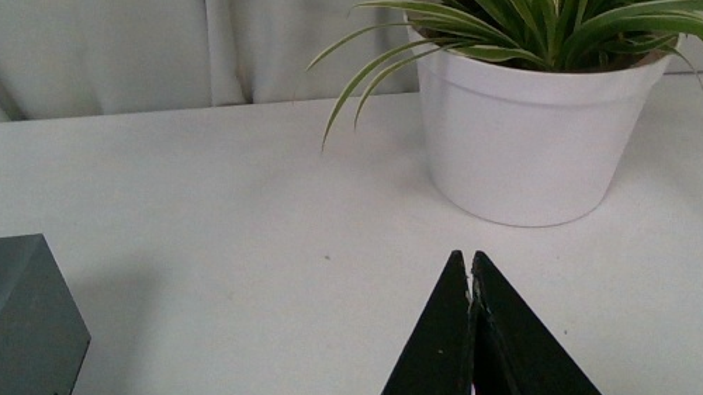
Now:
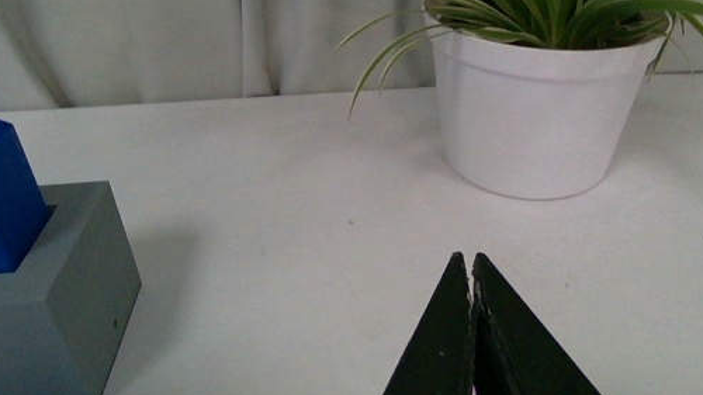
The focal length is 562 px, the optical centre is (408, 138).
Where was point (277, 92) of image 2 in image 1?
[250, 100]
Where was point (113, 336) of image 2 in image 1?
out of view
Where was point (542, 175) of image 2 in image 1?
[536, 202]
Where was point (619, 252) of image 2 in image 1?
[621, 290]
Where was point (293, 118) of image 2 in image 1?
[266, 131]
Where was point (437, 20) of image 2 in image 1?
[422, 34]
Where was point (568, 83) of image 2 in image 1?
[568, 108]
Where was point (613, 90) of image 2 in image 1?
[617, 113]
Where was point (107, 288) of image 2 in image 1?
[43, 359]
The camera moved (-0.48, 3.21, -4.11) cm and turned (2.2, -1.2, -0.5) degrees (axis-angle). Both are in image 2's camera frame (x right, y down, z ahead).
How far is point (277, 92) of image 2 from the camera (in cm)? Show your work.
In image 1: (250, 100)
Lens distortion: small
Corrected for the turn = (250, 100) rotated by (-2.2, 1.2, 0.5) degrees = (263, 120)
Parallax in y = 120 - 92 = 28 px
Pixels from centre = 120 - 138 = -18 px
Depth = (focal length * move down - pixels from centre * move ahead) / parallax = (562 * 3.21 - (-18) * (-4.11)) / 28 = (1804.02 - 73.98) / 28 = 1730.04 / 28 = 61.8 cm
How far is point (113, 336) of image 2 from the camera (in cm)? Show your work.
In image 1: out of view, so can't triangulate
Depth by eye: about 30.8 cm
